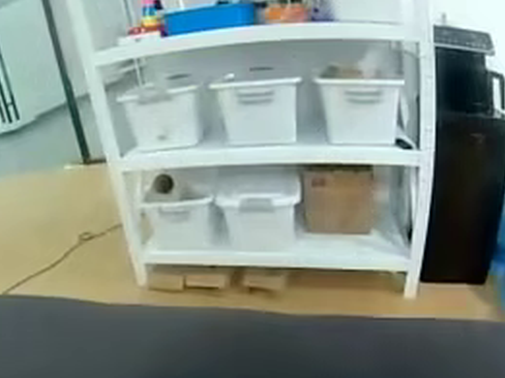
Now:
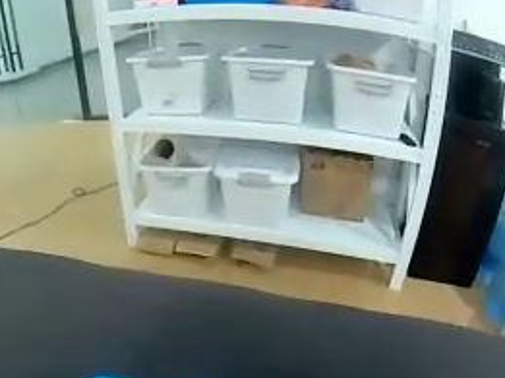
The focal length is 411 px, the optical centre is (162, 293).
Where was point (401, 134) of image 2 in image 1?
[396, 139]
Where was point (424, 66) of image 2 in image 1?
[410, 67]
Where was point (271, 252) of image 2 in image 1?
[282, 276]
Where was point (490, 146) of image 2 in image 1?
[485, 137]
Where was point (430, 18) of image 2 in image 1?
[409, 17]
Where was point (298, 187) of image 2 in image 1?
[301, 206]
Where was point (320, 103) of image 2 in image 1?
[312, 119]
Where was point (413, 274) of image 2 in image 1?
[425, 279]
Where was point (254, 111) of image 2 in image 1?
[248, 136]
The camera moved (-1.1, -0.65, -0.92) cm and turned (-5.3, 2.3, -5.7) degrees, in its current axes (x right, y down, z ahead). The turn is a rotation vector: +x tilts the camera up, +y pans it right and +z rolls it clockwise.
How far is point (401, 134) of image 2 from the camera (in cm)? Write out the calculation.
Same point in image 1: (396, 139)
Lens distortion: too large to triangulate
Depth by eye ≈ 111.7 cm
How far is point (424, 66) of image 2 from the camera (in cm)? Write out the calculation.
Same point in image 1: (410, 67)
Lens distortion: too large to triangulate
Depth by eye ≈ 109.1 cm
